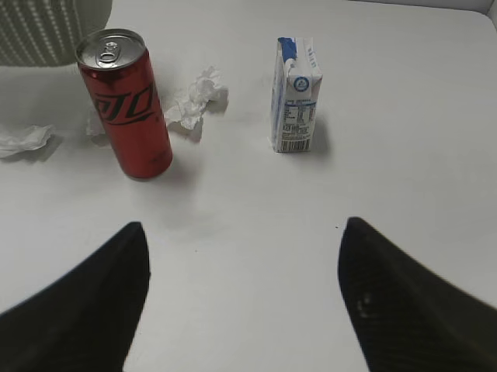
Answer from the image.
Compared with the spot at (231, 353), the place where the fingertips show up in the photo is higher.
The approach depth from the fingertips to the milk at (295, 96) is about 0.25 m.
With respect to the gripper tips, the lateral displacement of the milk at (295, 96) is 0.05 m to the right.
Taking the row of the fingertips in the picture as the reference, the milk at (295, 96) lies above it.
